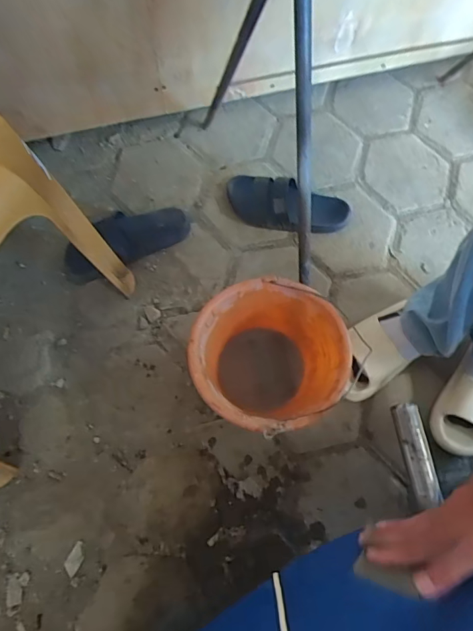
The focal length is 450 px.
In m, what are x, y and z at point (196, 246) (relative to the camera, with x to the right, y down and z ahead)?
(-0.080, -0.140, 0.913)

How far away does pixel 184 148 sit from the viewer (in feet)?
3.201

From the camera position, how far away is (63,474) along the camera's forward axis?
765mm

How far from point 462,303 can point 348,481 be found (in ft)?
1.172

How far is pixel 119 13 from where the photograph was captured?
0.736m

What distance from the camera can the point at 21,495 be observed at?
74.6cm

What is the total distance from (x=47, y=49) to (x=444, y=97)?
32.84 inches

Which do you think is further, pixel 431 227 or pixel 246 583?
pixel 431 227

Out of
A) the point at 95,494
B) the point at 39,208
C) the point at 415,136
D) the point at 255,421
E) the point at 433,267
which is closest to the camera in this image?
the point at 39,208

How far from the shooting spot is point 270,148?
38.85 inches

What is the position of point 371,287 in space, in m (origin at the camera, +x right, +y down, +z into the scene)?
(0.268, -0.056, 0.896)

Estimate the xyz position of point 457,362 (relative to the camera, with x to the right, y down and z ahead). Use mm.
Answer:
(410, 87, 835)

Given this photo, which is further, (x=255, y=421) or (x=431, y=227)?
(x=431, y=227)

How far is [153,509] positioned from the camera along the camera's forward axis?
0.754 m

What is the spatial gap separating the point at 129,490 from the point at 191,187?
1.957 feet

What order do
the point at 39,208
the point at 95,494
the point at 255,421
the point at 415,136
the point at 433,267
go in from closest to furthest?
the point at 39,208
the point at 255,421
the point at 95,494
the point at 433,267
the point at 415,136

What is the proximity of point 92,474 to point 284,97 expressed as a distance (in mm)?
869

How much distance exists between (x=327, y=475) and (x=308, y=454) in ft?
0.150

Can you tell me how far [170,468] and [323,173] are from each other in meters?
0.669

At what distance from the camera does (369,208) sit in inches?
36.83

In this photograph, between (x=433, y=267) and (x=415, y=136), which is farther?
(x=415, y=136)

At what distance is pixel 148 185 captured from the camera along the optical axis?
0.939m

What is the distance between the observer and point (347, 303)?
879mm
